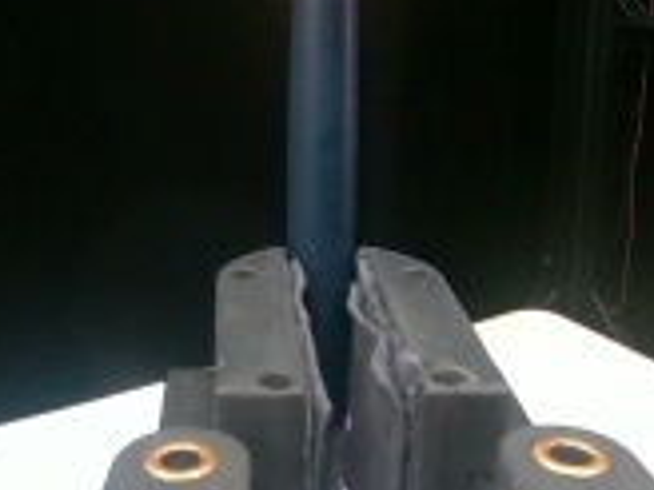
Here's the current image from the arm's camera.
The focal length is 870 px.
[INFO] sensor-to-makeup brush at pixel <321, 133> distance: 9 centimeters
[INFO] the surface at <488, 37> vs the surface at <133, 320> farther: the surface at <488, 37>
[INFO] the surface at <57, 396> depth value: 109 centimeters
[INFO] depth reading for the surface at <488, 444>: 7 centimeters
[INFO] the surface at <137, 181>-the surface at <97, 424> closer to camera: the surface at <97, 424>
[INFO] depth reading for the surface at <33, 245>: 102 centimeters
